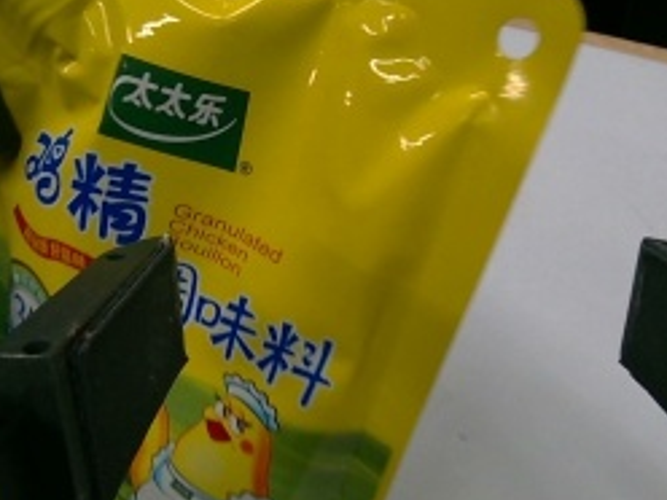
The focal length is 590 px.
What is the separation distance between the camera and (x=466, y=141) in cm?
12.2

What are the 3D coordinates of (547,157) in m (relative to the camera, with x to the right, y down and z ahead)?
(0.138, -0.060, 0.371)

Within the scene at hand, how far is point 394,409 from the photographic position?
0.457ft

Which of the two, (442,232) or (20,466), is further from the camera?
(442,232)

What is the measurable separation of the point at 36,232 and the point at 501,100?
0.12m

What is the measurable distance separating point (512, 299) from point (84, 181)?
0.682 feet

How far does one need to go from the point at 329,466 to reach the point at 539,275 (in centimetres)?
18.7

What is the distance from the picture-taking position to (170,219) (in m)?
0.15

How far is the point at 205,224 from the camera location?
0.15 m

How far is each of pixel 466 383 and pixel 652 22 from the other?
4.290 feet

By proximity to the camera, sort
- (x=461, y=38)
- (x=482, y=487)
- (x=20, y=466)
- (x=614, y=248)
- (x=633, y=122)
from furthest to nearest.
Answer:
(x=633, y=122), (x=614, y=248), (x=482, y=487), (x=461, y=38), (x=20, y=466)

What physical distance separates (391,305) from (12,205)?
110mm

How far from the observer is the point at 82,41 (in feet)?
0.49

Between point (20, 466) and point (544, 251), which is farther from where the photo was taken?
point (544, 251)

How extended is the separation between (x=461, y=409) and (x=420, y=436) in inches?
0.83

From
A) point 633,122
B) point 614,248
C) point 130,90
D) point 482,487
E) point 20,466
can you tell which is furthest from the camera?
point 633,122

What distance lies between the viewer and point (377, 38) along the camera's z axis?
0.13 meters

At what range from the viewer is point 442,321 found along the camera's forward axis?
13.0cm

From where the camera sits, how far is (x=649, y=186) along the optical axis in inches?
13.00

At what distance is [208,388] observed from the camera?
5.89 inches

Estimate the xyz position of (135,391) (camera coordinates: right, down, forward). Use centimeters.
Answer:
(-2.7, 1.9, 8.1)

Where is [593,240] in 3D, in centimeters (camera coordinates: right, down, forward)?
(13.8, -0.5, 30.6)

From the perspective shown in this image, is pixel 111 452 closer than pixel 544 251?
Yes
